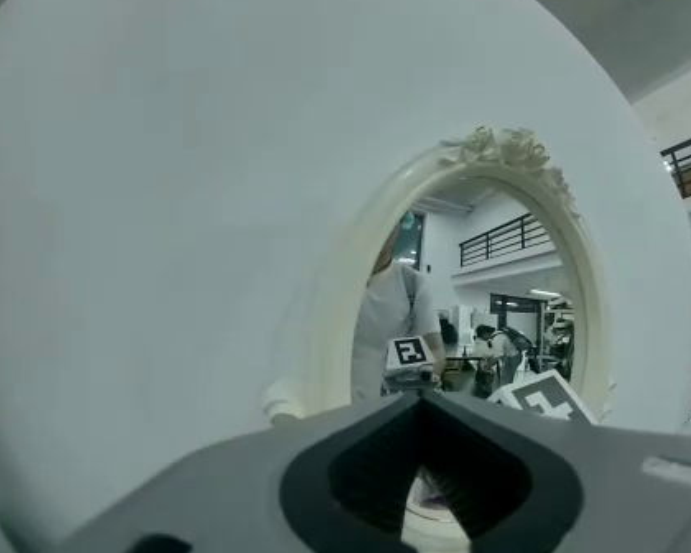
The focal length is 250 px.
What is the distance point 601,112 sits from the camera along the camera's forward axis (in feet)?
1.43

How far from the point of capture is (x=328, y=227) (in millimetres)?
285

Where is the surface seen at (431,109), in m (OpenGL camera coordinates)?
(0.116, 0.251, -0.312)

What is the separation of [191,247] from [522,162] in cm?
47.4

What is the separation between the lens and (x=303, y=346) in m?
0.28

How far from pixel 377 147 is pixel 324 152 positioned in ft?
0.22

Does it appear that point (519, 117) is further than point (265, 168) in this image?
Yes

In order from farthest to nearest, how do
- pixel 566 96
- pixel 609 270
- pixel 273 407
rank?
pixel 566 96, pixel 609 270, pixel 273 407

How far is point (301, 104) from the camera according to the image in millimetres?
290

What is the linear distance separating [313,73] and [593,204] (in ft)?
1.89

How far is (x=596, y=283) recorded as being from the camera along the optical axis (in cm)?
31.1

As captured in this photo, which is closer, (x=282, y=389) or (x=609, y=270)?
(x=282, y=389)

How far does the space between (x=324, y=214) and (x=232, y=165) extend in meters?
0.12

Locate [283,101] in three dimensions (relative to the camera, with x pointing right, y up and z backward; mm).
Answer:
(-89, 221, -288)

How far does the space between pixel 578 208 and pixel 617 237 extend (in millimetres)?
180

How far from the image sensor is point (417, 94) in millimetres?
312

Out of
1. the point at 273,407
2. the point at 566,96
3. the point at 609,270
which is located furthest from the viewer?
the point at 566,96

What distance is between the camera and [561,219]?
33.2 cm

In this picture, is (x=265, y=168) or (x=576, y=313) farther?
(x=576, y=313)

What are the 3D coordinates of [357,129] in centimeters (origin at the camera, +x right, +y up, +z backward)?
(0.8, 18.9, -29.5)

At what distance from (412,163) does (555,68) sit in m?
0.68

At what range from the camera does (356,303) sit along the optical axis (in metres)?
0.28

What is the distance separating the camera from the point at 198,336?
0.874ft
